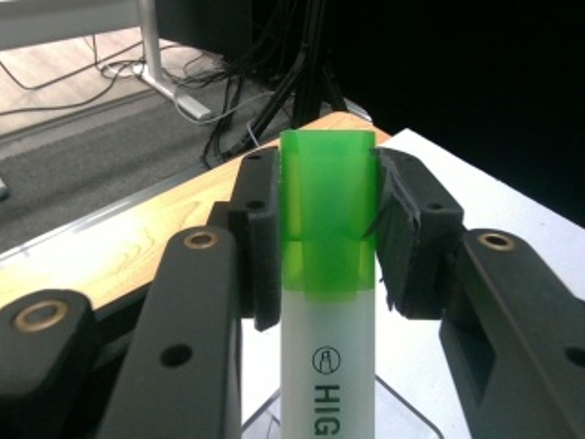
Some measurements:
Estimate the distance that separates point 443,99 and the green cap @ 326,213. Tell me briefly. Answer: 1.147 m or so.
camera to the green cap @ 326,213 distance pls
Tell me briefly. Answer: Roughly 0.104 m.
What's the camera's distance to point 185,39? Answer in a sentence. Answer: That's 1.829 m.
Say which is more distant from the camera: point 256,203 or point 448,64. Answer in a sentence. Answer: Point 448,64 is more distant.
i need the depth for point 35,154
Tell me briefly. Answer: Depth: 1.362 m.
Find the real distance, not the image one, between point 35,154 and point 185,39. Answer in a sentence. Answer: The distance is about 0.857 m.
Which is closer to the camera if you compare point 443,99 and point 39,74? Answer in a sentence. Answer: Pretty sure it's point 443,99.
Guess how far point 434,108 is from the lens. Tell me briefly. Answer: 1.150 m.
